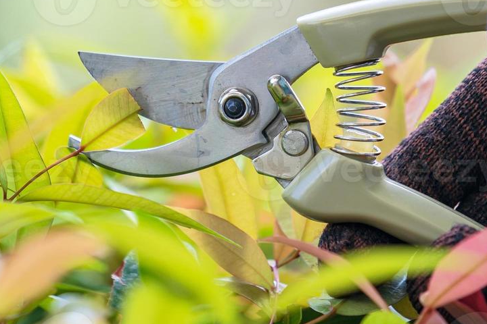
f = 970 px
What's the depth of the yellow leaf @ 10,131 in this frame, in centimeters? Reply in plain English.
I'd estimate 30.7 cm.
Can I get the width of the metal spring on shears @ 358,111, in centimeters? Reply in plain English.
Looks like 1.6 cm.
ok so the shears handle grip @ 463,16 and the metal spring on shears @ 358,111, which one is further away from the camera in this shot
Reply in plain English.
I think the metal spring on shears.
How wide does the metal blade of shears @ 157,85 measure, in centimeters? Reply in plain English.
Around 2.0 cm across.
